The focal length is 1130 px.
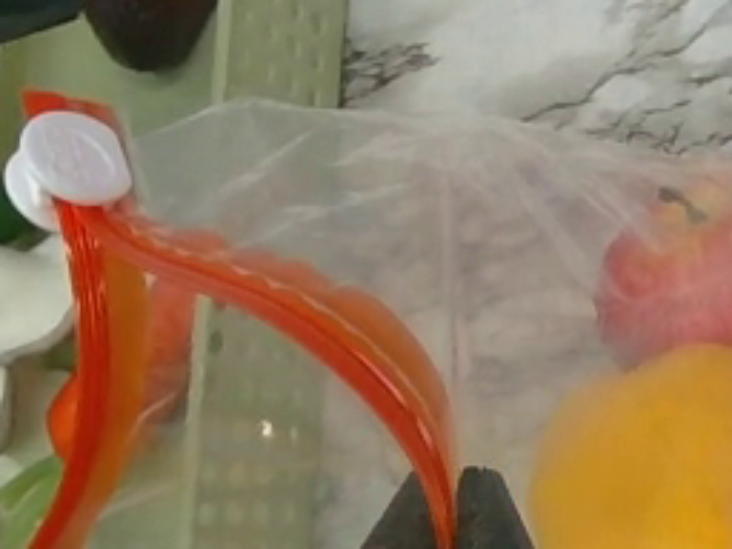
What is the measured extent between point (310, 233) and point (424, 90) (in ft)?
0.24

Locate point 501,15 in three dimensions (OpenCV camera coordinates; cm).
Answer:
(5.4, -10.0, 44.1)

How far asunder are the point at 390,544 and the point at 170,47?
42.4 centimetres

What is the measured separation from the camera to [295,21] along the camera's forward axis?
444mm

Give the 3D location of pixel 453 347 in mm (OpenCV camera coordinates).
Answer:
(34, 28, 423)

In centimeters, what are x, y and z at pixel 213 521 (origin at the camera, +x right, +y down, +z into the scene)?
(-5.1, 8.4, 38.6)

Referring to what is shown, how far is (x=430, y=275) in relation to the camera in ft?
1.43

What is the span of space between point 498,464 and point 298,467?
3.21 inches

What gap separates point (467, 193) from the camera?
434mm

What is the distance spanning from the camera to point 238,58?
0.41 metres

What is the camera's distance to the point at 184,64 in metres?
0.53

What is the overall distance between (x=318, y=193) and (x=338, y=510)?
0.13 m

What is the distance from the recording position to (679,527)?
0.22m

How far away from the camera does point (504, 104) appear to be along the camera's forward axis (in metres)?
0.43

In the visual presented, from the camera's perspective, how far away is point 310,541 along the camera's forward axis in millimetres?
441

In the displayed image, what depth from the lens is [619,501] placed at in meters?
0.23
